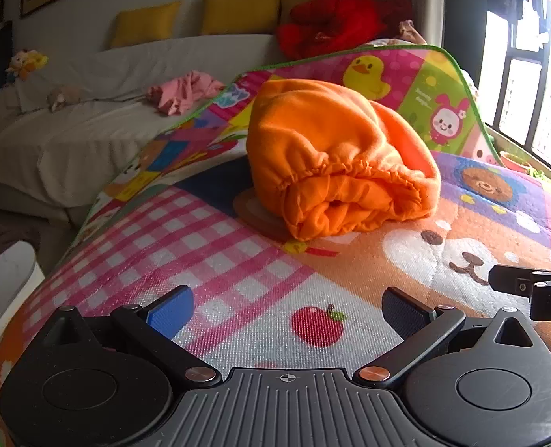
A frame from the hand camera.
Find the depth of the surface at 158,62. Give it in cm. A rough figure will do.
119 centimetres

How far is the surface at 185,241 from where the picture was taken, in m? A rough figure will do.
0.21 metres

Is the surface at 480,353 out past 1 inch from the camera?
Yes

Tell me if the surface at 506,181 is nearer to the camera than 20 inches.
Yes

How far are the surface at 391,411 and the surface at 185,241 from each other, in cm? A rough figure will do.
19 centimetres

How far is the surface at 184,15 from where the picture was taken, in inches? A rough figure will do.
48 inches

